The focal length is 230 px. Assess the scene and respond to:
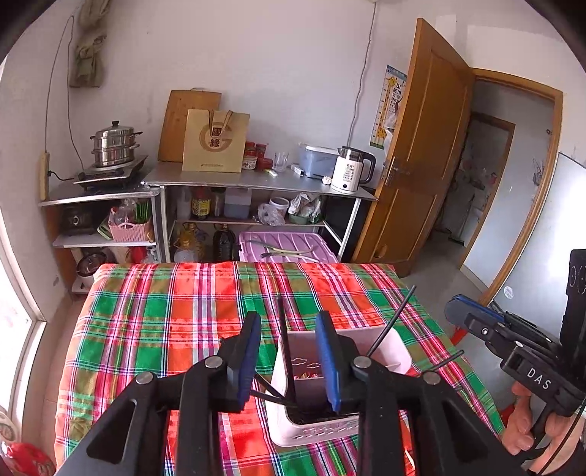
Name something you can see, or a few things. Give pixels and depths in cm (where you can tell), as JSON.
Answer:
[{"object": "chopstick", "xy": [285, 352]}, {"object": "holder", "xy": [392, 358], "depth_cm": 24.2}, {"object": "table", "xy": [160, 326], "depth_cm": 33.3}]

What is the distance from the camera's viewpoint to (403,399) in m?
0.058

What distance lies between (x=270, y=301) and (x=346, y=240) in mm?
1000

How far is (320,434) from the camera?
0.696ft

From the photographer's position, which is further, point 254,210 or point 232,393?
point 254,210

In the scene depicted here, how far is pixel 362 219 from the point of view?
140.5 centimetres

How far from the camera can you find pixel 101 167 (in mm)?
813

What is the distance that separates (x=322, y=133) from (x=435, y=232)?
2633 mm

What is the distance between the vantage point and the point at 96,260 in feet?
3.291

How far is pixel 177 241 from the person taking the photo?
1.280 m

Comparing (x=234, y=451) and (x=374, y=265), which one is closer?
(x=234, y=451)

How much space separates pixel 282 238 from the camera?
1.451m

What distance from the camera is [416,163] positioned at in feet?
4.204

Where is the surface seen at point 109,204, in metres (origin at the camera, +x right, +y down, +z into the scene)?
(-0.949, -0.199, 0.931)

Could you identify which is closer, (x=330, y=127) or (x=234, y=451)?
(x=234, y=451)

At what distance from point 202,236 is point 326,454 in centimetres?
142.4

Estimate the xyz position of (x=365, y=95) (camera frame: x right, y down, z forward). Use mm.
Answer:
(509, -1022, 1382)

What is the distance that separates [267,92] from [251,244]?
94.5 centimetres
